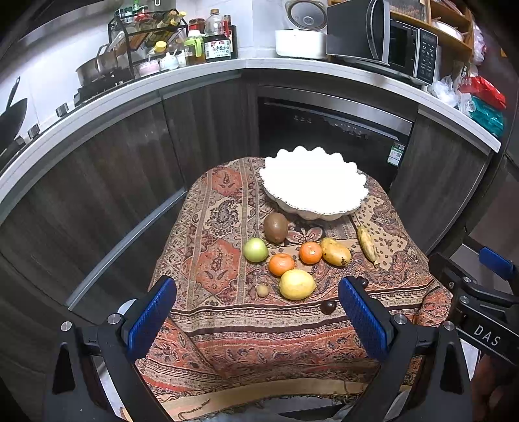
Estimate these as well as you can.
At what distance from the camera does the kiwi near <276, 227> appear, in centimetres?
The camera is 40.3 centimetres from the kiwi near <276, 227>.
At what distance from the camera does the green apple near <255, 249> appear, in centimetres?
The camera is 37.7 centimetres from the green apple near <255, 249>.
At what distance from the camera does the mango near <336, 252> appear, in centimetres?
The camera is 36.9 centimetres from the mango near <336, 252>.
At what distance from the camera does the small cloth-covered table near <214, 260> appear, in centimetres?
The camera is 39.3 centimetres from the small cloth-covered table near <214, 260>.
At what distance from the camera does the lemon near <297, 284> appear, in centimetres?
The camera is 31.4 centimetres from the lemon near <297, 284>.
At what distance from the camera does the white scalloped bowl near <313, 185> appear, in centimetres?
The camera is 54.9 centimetres from the white scalloped bowl near <313, 185>.
